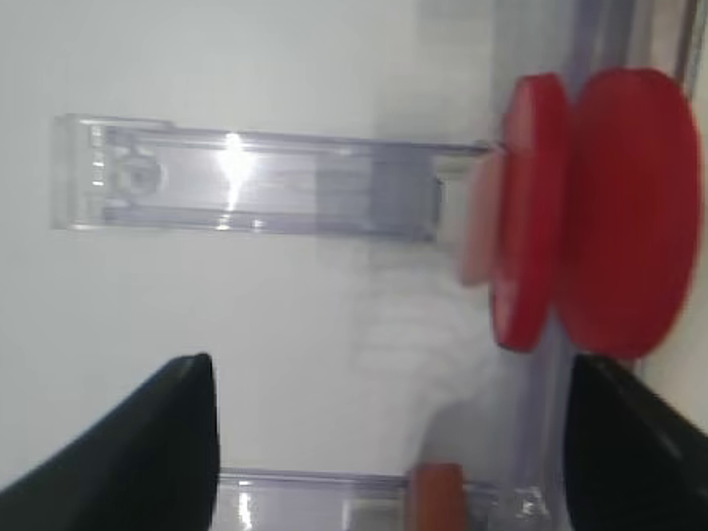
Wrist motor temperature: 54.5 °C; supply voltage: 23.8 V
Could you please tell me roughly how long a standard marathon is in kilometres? A standard marathon is about 42.2 kilometres long.
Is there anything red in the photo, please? Yes, there are red rounded pieces on the right side.
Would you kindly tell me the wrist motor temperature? The wrist motor temperature is 54.5 °C.
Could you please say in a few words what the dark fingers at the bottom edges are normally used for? Gripping and holding objects
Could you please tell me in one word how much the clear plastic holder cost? Unknown
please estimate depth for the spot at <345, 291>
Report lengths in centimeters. 28.2 cm
